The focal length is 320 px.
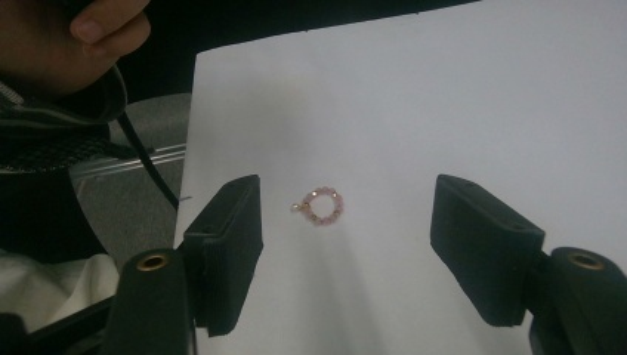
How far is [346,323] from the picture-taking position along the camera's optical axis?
163mm

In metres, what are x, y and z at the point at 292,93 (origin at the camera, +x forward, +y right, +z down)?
(0.293, -0.019, -0.076)

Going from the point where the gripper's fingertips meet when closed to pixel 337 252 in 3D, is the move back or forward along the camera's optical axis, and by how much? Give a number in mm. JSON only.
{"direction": "forward", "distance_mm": 77}

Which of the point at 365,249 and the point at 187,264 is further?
the point at 365,249

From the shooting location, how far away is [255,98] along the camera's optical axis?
0.29m

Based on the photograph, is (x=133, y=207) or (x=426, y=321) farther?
(x=133, y=207)

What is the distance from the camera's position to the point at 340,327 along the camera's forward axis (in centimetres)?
16.2

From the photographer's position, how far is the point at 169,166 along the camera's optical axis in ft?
4.06

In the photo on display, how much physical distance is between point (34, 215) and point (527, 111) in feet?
1.36

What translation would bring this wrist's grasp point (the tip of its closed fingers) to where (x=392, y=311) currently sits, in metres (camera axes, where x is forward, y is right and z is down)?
(0.052, 0.032, 0.062)

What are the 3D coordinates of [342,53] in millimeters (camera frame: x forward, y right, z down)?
(330, 30, -127)

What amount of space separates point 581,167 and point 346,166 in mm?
156

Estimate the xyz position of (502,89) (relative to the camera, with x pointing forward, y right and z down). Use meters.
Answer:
(0.271, 0.161, -0.075)

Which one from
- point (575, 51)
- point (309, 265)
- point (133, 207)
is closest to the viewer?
point (309, 265)

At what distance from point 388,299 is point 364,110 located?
15.8cm

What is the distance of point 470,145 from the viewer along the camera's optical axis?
234 millimetres

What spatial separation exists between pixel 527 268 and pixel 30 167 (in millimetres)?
269

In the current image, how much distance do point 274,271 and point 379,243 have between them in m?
0.06

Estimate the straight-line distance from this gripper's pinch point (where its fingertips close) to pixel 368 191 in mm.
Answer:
107

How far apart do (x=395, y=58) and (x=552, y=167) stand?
170mm

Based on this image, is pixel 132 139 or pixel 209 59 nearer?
pixel 209 59

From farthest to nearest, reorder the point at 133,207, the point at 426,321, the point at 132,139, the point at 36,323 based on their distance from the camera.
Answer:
the point at 133,207, the point at 132,139, the point at 36,323, the point at 426,321

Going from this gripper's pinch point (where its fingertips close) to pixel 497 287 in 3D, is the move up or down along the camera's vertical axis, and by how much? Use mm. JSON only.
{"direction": "down", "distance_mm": 19}

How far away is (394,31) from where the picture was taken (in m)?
0.35

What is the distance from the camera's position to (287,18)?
0.42 m

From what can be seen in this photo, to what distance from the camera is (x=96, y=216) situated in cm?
109.8

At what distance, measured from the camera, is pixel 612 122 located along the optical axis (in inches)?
9.27
